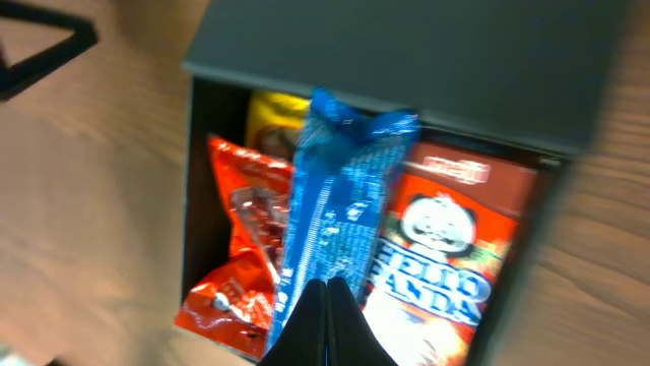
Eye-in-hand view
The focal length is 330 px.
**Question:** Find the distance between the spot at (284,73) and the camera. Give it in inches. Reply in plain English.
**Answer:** Roughly 6.5 inches.

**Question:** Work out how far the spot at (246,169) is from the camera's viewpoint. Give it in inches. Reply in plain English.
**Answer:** Somewhere near 8.2 inches.

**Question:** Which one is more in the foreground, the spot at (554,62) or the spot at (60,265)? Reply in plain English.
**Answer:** The nearer one is the spot at (554,62).

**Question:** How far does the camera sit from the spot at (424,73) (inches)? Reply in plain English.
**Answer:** 5.8 inches or so.

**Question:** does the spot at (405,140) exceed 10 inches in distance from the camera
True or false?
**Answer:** false

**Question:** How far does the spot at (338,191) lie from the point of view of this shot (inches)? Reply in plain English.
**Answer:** It's 6.0 inches away.

